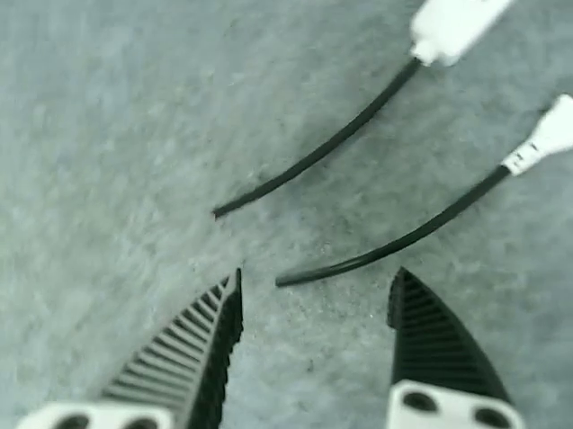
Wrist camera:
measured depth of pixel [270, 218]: 8 inches
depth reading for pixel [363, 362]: 8 inches
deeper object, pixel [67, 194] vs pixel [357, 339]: Pixel [67, 194]
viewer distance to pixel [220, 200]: 9 inches
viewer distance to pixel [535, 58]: 8 inches
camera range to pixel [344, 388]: 8 inches
